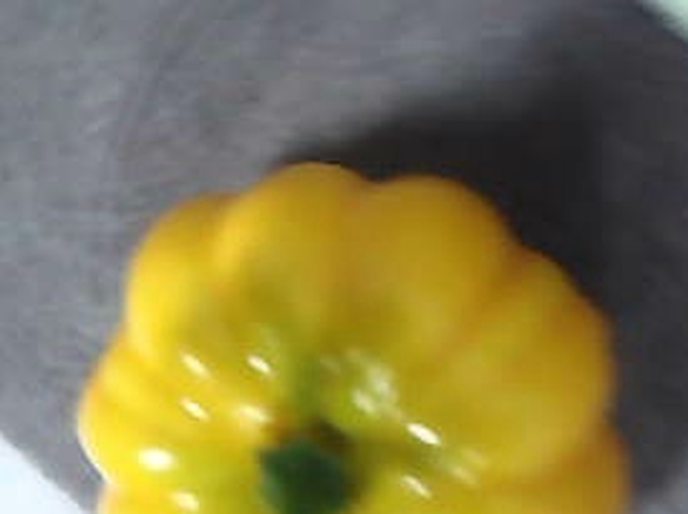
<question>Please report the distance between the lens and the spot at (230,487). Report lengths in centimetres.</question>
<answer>Depth: 16.0 centimetres.</answer>
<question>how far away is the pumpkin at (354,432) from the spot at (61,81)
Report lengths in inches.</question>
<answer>Approximately 3.6 inches.</answer>
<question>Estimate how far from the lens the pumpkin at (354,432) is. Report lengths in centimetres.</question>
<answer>Roughly 15.3 centimetres from the viewpoint.</answer>
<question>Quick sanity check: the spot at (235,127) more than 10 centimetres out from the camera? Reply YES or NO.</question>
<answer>YES</answer>
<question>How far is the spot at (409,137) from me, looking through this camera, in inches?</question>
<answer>Around 7.5 inches.</answer>
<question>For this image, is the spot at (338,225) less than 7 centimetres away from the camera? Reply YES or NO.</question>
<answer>NO</answer>
